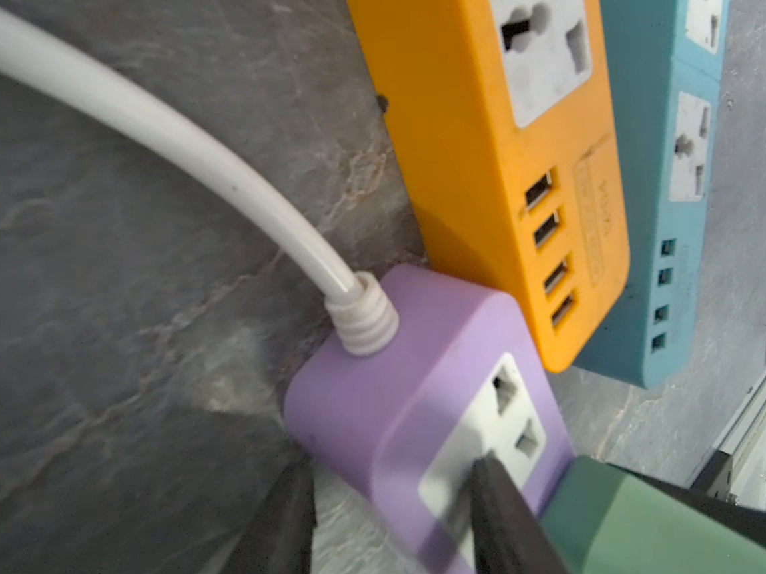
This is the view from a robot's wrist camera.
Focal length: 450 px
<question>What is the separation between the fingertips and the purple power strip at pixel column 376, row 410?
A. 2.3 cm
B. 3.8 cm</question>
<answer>A</answer>
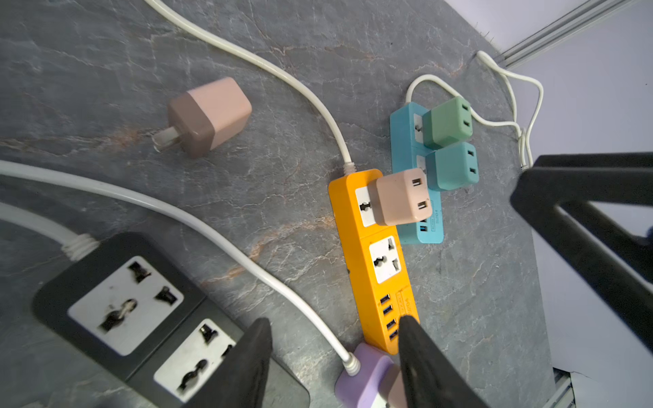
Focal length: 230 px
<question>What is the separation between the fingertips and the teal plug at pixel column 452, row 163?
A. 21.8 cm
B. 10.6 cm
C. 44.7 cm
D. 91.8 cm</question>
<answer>A</answer>
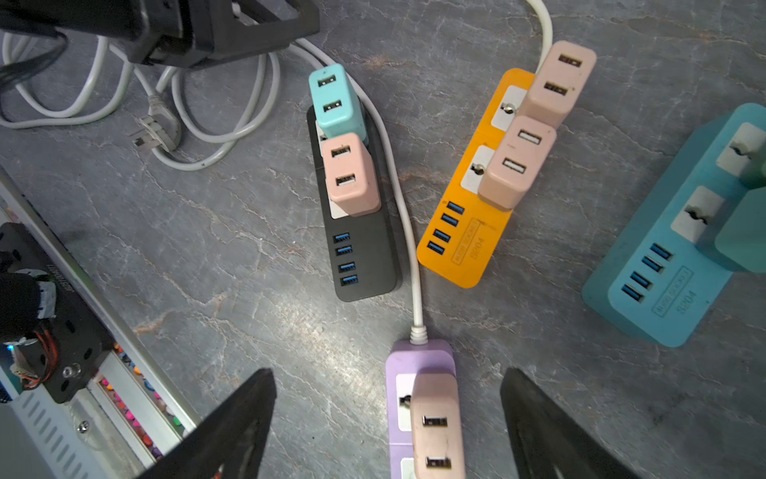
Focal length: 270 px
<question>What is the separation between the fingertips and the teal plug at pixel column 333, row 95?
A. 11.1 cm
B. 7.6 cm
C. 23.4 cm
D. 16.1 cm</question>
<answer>D</answer>
